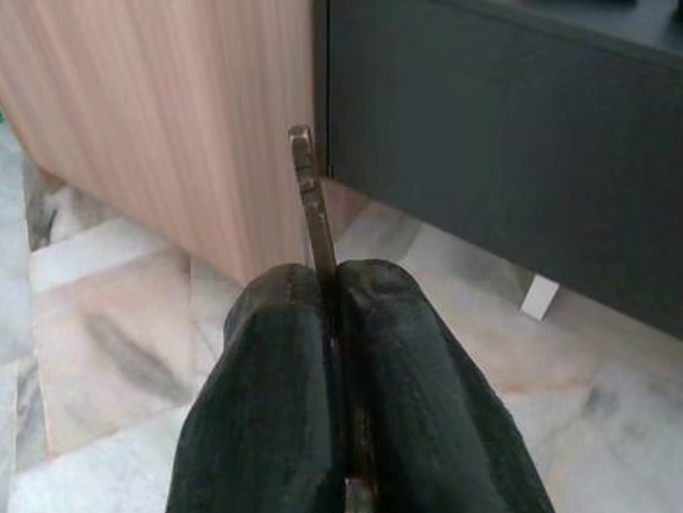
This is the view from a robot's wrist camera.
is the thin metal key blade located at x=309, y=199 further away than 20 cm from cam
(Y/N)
N
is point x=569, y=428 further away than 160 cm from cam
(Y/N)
N
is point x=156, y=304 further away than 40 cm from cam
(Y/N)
Y
